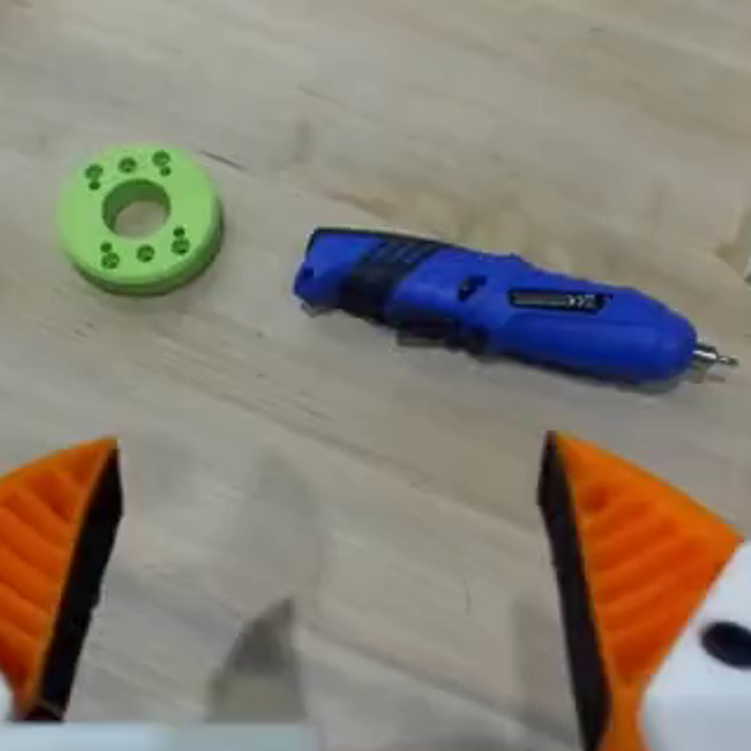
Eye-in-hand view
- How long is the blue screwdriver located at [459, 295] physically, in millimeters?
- 218 mm
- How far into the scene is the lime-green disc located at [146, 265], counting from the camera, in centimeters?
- 45.9 cm
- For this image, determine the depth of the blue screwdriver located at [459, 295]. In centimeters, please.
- 43.2 cm
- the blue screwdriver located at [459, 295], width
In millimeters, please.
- 49 mm
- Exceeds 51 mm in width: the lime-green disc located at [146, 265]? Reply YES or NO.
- YES
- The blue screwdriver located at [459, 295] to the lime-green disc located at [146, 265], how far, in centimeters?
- 16.7 cm
